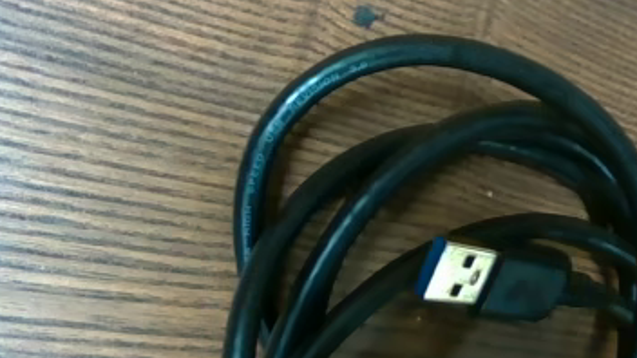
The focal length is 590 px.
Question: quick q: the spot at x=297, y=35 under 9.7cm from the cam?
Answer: no

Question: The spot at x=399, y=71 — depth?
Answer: about 13cm

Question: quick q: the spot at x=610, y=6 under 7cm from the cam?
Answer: no

